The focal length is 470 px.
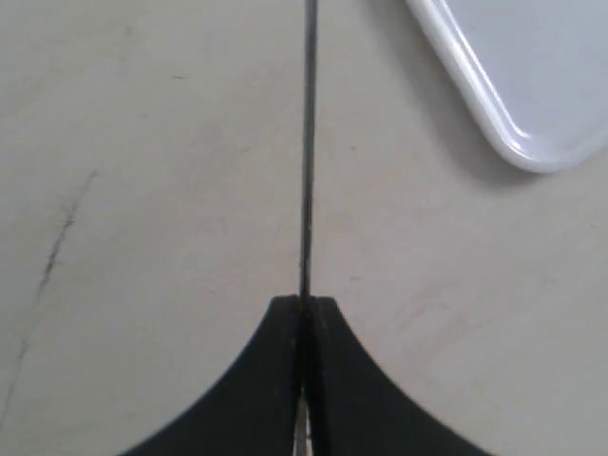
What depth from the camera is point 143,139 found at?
0.225 metres

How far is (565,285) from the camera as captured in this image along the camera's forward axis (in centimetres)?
24.0

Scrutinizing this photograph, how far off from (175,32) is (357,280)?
0.488ft

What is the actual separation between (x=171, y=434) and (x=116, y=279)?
0.182 metres

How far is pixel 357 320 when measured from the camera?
9.30 inches

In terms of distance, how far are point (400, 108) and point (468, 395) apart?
5.90 inches

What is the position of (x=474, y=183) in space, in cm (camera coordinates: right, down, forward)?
(8.6, -1.2, 23.5)

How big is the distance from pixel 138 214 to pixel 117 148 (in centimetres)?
3.3

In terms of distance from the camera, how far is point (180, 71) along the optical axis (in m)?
0.224

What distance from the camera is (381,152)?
0.231 meters

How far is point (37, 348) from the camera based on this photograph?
23.0 centimetres

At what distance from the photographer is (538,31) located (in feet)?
0.754

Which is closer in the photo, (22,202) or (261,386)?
(261,386)

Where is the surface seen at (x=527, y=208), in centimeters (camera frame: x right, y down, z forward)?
(11.3, 0.1, 23.7)

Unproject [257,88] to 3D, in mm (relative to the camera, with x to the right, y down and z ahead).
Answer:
(-21, -57, 226)

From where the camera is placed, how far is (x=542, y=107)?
0.232 m

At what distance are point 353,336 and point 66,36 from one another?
204 millimetres

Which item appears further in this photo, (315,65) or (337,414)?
(315,65)

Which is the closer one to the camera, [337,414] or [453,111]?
[337,414]

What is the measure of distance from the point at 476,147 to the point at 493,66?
0.131 feet

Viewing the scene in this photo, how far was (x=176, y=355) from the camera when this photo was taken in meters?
0.233
